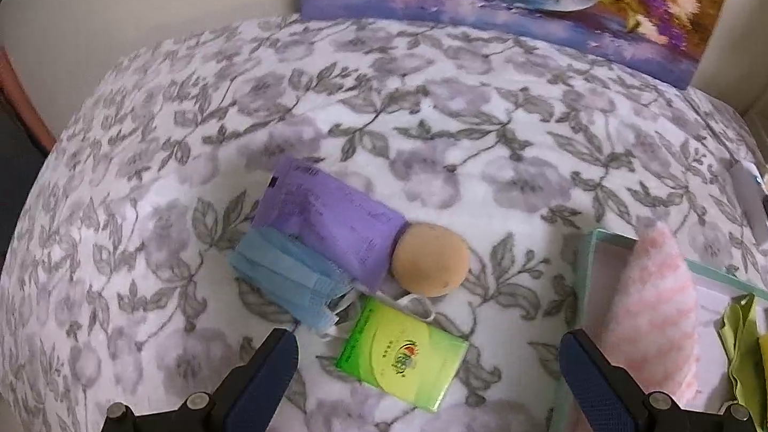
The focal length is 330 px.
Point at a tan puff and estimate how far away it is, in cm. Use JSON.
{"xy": [431, 266], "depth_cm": 20.8}
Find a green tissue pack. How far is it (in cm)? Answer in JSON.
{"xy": [401, 352], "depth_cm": 17.5}
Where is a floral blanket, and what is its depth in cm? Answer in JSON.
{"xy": [428, 114], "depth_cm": 28.6}
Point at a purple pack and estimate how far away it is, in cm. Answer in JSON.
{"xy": [326, 221], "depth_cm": 19.3}
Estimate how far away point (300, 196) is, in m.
0.189
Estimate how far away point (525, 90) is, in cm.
31.1
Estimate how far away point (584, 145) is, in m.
0.282
